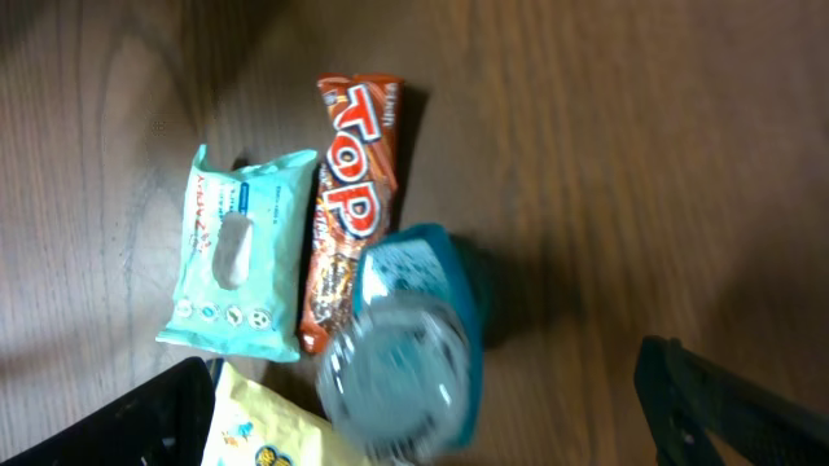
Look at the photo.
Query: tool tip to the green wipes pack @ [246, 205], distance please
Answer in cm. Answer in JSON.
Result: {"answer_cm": 17.3}
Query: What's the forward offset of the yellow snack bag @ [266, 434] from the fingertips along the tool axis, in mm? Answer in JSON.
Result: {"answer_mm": 85}
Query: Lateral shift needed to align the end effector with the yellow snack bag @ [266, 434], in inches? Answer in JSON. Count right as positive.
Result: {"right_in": -3.0}
